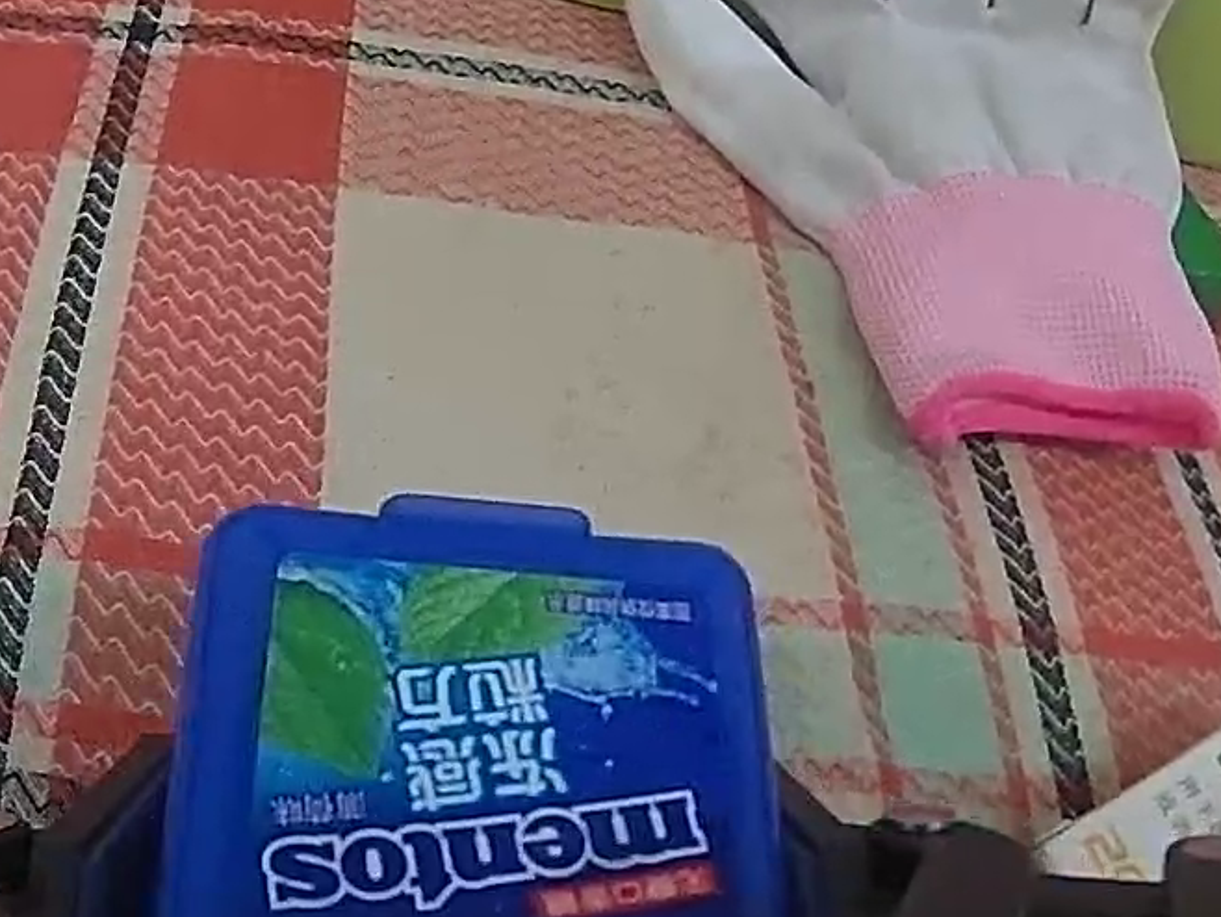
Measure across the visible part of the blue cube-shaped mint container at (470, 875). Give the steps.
Actual size ≈ 5.0 cm
Opposite edges: (167, 817), (776, 817)
Size in the image = 776 - 167 = 609 px
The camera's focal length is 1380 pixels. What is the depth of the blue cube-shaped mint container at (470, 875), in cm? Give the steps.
Distance = focal length × actual size / size in the image = 1380 × 5.0 / 609 = 11.3 cm
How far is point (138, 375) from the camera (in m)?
0.204
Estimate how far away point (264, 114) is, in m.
0.247
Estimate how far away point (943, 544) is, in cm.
20.9
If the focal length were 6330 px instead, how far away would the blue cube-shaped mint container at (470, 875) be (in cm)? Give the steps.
Distance = focal length × actual size / size in the image = 6330 × 5.0 / 609 = 52.0 cm
